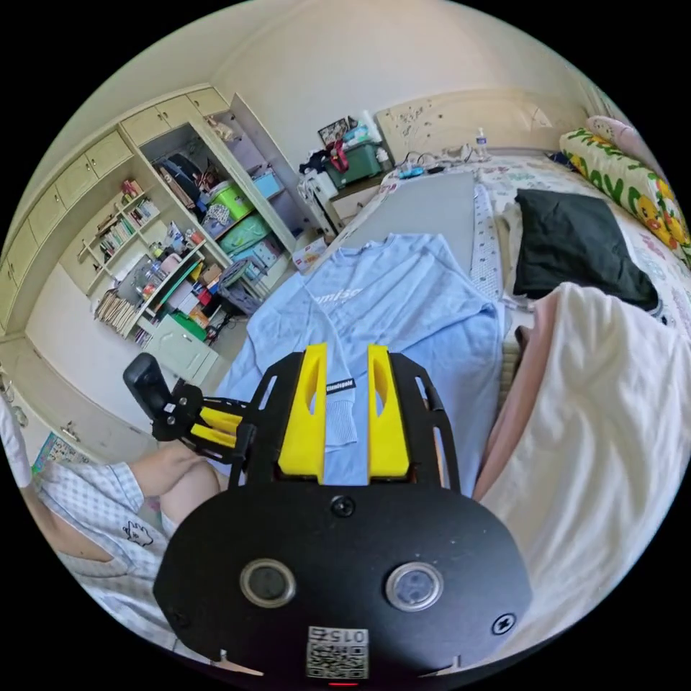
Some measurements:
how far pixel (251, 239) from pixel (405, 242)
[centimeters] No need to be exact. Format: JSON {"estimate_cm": 236}
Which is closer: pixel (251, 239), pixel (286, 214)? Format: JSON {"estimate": "pixel (251, 239)"}
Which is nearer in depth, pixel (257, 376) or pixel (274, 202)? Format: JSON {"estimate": "pixel (257, 376)"}
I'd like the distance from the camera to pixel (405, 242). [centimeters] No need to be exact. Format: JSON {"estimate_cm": 56}
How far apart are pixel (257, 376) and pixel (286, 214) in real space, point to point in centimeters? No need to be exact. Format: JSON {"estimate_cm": 306}
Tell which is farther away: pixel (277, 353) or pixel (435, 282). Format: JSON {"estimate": "pixel (277, 353)"}
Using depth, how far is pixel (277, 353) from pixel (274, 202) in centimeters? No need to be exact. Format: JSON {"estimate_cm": 300}
